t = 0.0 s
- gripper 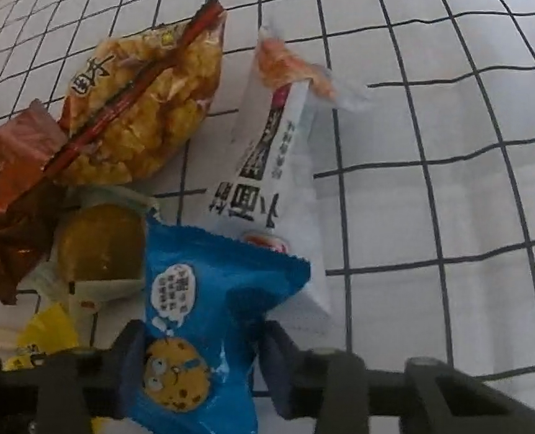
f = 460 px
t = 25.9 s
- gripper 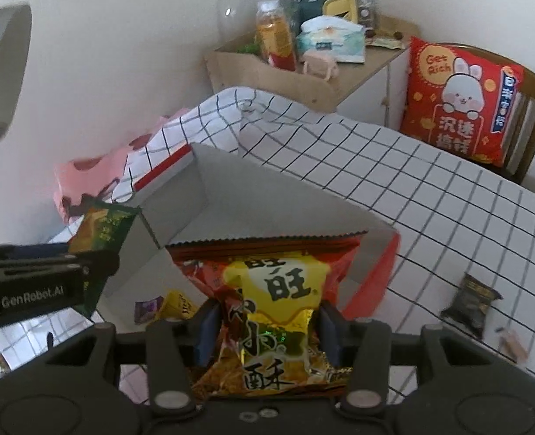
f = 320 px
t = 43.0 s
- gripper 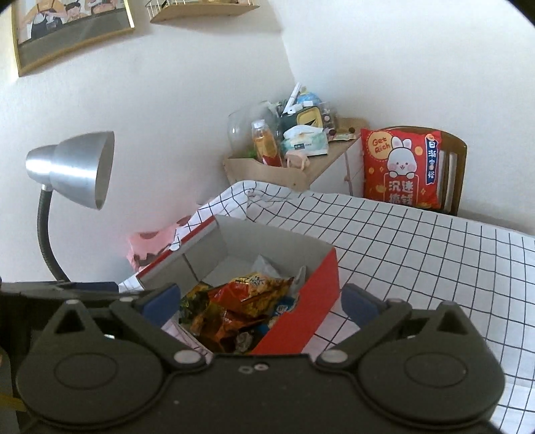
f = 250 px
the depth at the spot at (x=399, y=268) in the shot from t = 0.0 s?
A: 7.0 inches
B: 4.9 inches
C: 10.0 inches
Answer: A: 7.0 inches
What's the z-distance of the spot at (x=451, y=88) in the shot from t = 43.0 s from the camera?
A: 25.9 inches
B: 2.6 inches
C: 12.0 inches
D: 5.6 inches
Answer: A: 25.9 inches
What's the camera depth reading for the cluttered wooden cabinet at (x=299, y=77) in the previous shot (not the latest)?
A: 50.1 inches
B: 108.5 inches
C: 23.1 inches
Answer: C: 23.1 inches
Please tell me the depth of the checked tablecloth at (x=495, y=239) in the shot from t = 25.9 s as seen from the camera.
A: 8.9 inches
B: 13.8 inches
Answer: B: 13.8 inches
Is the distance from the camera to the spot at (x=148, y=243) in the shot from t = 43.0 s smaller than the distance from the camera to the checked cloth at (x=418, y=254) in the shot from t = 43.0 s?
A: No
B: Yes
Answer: A: No
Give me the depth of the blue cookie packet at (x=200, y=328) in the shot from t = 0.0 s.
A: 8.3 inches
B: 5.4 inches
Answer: B: 5.4 inches
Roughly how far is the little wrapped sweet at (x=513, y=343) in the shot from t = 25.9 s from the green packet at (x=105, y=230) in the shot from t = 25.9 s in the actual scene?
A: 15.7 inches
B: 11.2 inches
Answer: A: 15.7 inches
